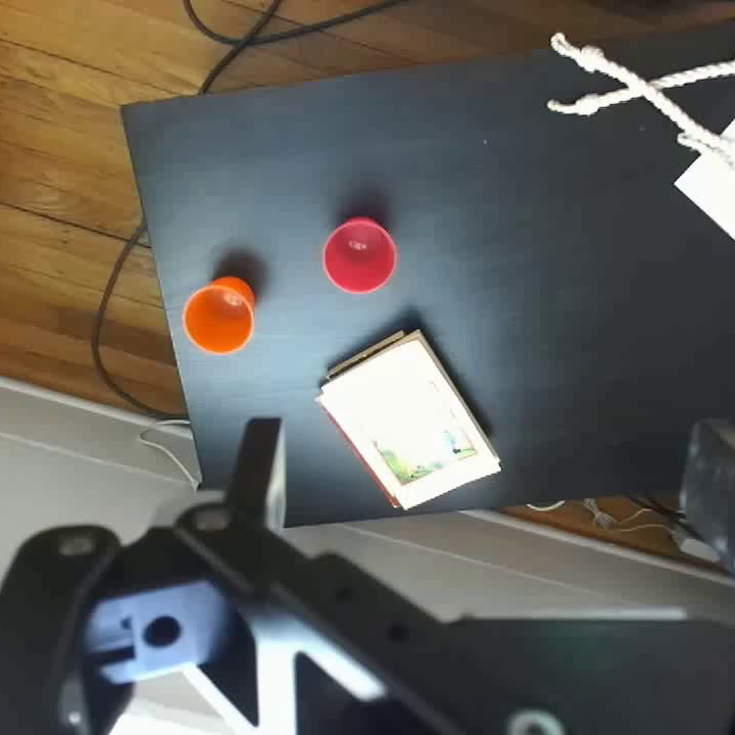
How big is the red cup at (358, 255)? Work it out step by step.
True size ≈ 8.2 cm
Edges: (334, 231), (385, 282)
Size in the image = √((385 − 334)² + (282 − 231)²) = 72 px
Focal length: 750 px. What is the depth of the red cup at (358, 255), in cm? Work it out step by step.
Depth = focal length × true size ÷ size in the image = 750 × 8.2 ÷ 72 = 85.4 cm
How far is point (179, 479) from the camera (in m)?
1.280
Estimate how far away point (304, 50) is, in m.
1.242
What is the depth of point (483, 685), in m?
0.073
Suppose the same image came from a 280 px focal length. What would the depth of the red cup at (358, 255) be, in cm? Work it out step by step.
Depth = focal length × true size ÷ size in the image = 280 × 8.2 ÷ 72 = 31.9 cm
